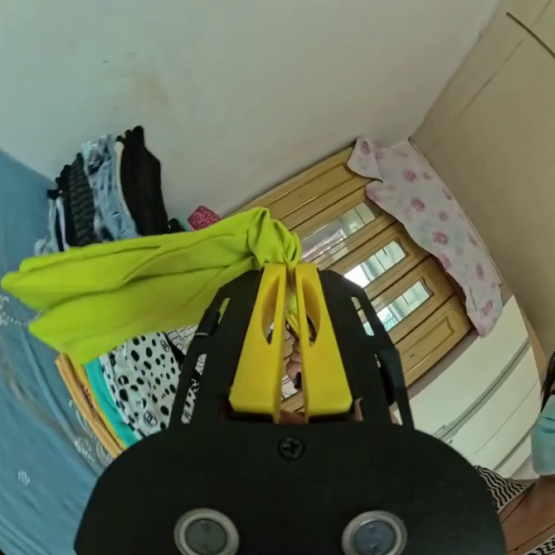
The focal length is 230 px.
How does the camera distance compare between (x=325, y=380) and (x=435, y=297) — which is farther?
(x=435, y=297)

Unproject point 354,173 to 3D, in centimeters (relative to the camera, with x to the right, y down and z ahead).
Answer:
(69.4, -94.4, 192.2)

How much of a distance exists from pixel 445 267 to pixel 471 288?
0.36 m

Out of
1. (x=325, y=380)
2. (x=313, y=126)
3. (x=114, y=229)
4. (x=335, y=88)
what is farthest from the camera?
(x=313, y=126)

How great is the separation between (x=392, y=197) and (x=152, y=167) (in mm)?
1882

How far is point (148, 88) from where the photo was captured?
2.072 ft

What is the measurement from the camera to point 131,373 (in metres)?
0.49

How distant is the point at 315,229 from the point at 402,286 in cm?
90.7

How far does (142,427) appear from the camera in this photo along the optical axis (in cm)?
42.4

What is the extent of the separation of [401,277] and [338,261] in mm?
579

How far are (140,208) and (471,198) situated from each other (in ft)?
10.23

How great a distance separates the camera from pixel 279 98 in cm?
105.7

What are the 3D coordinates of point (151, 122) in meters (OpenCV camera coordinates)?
(-0.547, -0.649, 0.780)

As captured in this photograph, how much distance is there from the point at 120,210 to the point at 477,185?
3.10 m

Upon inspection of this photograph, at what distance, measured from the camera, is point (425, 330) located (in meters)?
1.77

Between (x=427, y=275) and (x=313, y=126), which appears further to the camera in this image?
(x=427, y=275)

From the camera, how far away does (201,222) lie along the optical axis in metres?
1.34

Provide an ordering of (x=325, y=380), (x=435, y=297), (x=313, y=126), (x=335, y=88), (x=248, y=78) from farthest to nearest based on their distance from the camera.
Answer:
(x=435, y=297) > (x=313, y=126) > (x=335, y=88) > (x=248, y=78) > (x=325, y=380)

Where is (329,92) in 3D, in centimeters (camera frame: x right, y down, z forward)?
(31.4, -117.3, 117.5)

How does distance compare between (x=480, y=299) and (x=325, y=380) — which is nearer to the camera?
(x=325, y=380)

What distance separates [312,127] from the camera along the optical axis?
4.777ft

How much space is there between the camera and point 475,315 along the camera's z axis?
62.80 inches

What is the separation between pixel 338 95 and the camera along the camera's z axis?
4.068 feet
